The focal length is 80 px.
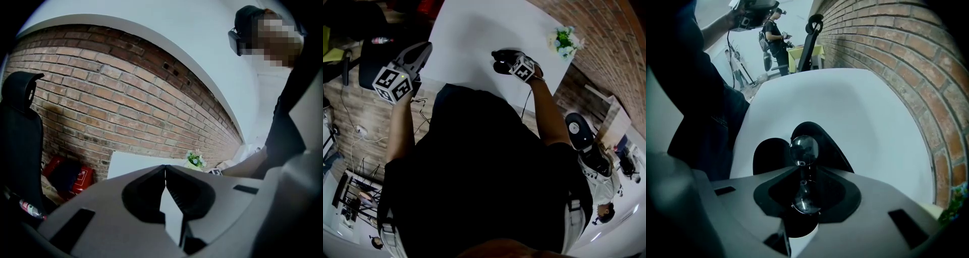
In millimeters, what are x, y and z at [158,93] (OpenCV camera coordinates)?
(-23, -217, 442)

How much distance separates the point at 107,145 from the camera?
43.4cm

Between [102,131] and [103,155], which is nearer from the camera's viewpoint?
[102,131]

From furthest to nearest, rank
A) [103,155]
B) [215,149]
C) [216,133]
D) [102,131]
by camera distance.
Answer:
1. [215,149]
2. [216,133]
3. [103,155]
4. [102,131]

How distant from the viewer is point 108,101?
1.165ft

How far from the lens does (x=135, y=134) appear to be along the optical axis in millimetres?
485

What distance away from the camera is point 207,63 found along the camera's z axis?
32.3 cm

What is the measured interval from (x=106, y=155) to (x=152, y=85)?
563 mm

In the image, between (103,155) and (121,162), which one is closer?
(121,162)

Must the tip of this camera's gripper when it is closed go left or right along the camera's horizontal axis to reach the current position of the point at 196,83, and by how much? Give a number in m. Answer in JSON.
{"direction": "right", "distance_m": 0.248}

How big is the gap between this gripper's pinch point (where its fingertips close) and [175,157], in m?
0.66

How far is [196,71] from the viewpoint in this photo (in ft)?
1.26

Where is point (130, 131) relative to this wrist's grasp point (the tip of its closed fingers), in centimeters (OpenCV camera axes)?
(-21.2, -3.7, 35.3)

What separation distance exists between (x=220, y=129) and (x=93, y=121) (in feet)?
4.18

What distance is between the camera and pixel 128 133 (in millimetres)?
464

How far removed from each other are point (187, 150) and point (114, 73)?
838 mm

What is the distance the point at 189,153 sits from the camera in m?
0.61

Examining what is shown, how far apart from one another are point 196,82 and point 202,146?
0.69 metres

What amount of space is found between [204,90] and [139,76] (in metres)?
0.52

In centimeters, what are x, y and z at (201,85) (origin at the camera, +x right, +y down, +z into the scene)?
(31.4, -35.0, 52.6)

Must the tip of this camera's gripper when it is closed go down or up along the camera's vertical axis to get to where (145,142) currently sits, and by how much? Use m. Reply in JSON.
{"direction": "down", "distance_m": 0.041}

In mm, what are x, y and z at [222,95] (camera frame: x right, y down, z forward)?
(462, -260, 478)

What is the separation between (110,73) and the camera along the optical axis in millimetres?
305

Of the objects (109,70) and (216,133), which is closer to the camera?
(109,70)

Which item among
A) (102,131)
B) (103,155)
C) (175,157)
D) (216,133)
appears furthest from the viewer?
(216,133)

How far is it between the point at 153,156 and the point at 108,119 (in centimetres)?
43.3

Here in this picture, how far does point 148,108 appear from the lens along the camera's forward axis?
0.46m
